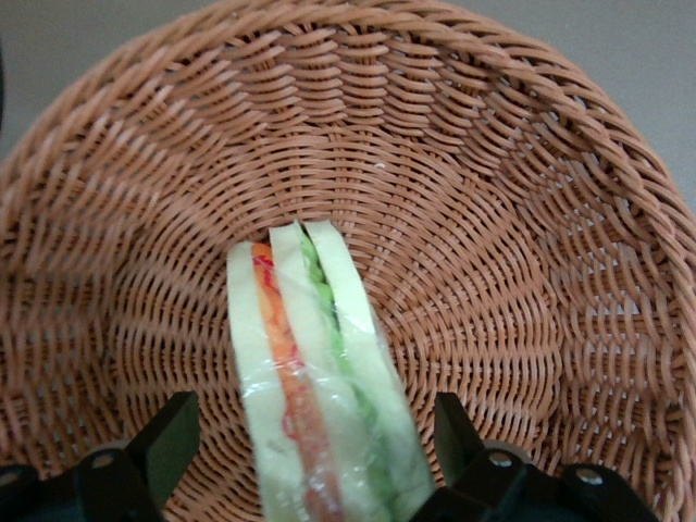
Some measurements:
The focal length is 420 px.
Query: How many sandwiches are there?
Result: One sandwich
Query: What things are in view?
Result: A wicker basket, a wrapped sandwich and gripper fingers
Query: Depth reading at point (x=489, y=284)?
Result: 7.7 inches
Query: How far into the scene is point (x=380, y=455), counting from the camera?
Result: 5.2 inches
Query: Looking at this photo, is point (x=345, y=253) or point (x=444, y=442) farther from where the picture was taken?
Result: Point (x=345, y=253)
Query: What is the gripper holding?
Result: The gripper is open and doesn't appear to be holding anything.
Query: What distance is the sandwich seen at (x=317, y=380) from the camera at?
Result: 5.4 inches
